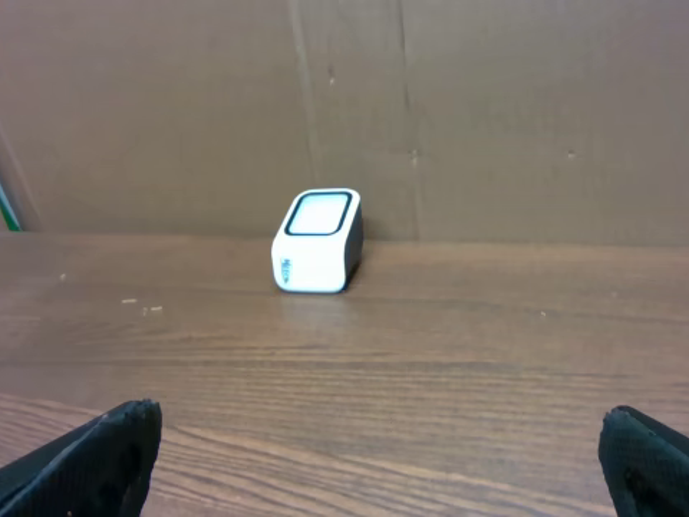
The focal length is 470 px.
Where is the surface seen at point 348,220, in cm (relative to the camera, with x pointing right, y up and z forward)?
(0.5, 4.5, 55.2)

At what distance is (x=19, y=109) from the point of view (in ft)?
2.835

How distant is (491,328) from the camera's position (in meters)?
0.437

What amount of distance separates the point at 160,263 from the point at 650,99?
2.183 ft

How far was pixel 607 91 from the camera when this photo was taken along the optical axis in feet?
1.601

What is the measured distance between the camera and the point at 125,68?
28.78 inches

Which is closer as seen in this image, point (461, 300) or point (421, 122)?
point (461, 300)

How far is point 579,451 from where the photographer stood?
29.8 cm

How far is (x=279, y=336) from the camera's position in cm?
47.8

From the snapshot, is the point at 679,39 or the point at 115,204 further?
the point at 115,204

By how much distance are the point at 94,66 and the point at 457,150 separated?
584 millimetres

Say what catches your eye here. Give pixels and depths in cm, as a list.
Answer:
- cardboard wall (500,115): 54.4 cm

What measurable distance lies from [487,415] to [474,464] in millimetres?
46

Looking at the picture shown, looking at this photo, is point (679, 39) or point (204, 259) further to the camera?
point (204, 259)

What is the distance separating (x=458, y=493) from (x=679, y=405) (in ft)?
0.584

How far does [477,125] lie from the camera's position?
0.559 metres

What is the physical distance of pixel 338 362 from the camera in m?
0.426

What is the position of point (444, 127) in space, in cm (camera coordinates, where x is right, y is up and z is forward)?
(12.6, 16.5, 57.6)
